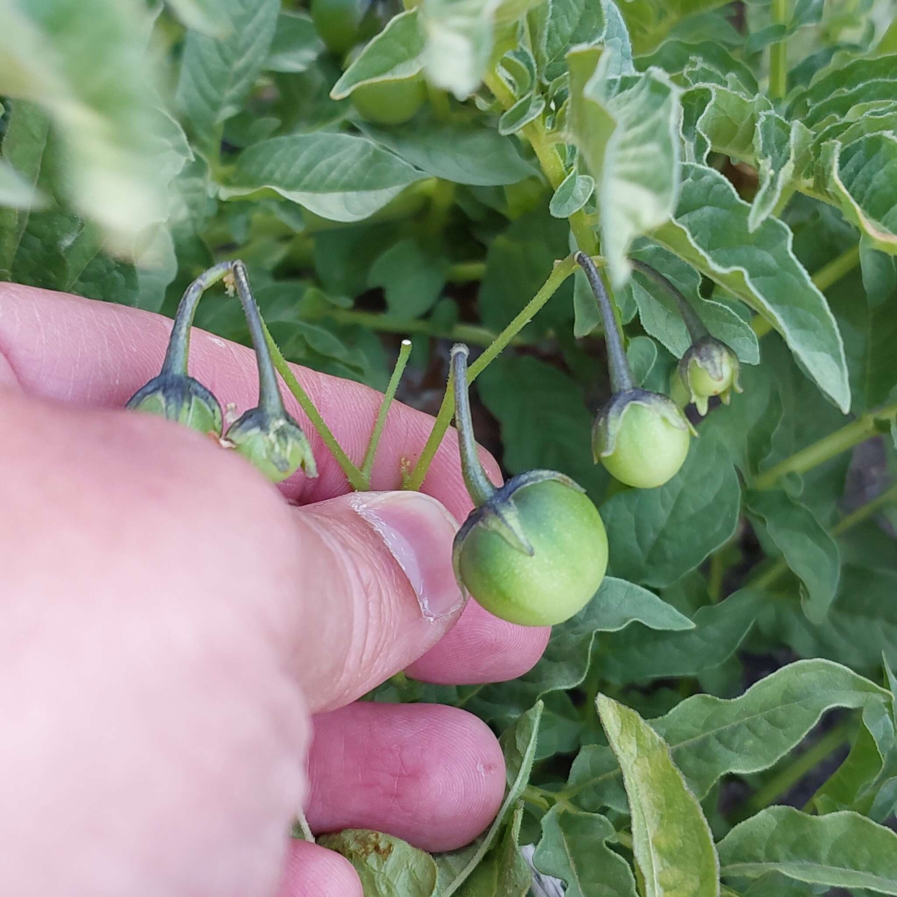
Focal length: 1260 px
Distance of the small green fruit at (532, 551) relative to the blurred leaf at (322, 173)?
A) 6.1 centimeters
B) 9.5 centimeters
A)
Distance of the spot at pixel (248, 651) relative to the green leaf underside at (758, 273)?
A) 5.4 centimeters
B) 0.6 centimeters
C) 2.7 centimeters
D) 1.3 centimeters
A)
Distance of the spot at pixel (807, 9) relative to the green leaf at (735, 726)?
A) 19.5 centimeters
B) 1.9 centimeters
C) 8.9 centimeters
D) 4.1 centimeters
C)
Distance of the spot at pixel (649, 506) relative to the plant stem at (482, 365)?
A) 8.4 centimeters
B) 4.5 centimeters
B)
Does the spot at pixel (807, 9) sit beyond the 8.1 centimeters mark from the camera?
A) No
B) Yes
B)
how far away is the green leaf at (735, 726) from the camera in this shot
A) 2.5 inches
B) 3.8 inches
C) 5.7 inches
C)
